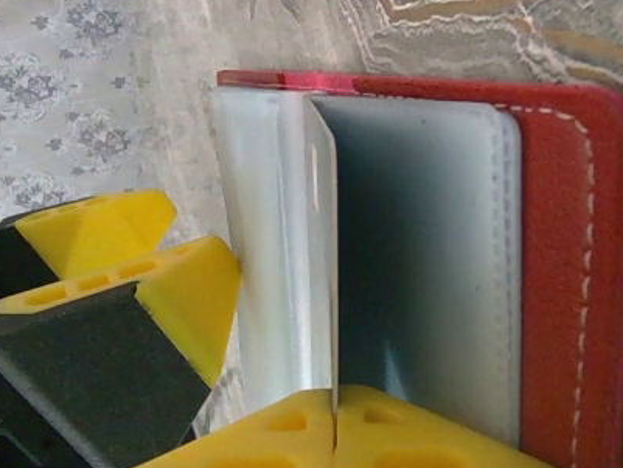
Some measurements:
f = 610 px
Please compute the straight-line distance between the thin pale sleeve leaf at (281, 237) and the red card holder at (575, 266).
(A) 0.094 meters
(B) 0.021 meters
(C) 0.044 meters
(D) 0.010 meters
-> (A)
How far does the surface at (121, 122) lie from the point of view of this shot?
(A) 4.473 meters
(B) 2.306 meters
(C) 0.613 meters
(D) 1.189 meters
-> (C)
I need to know which of the thin pale sleeve leaf at (281, 237) and the red card holder at (575, 266) is farther from the camera.
(A) the red card holder
(B) the thin pale sleeve leaf
-> (B)
The surface at (227, 251) or the surface at (386, 387): which one is farther away from the camera?
(A) the surface at (227, 251)
(B) the surface at (386, 387)
-> (A)
Would you say the surface at (569, 372) or the surface at (148, 405) is farther from the camera?
(A) the surface at (569, 372)
(B) the surface at (148, 405)
-> (B)
Would you say the surface at (418, 150) is behind the surface at (5, 461), depth-wise, from the camera's view?
(A) No
(B) Yes
-> (A)
Please give distance of the surface at (227, 251) from the surface at (5, 461).
(A) 0.036 meters
(B) 0.077 meters
-> (B)
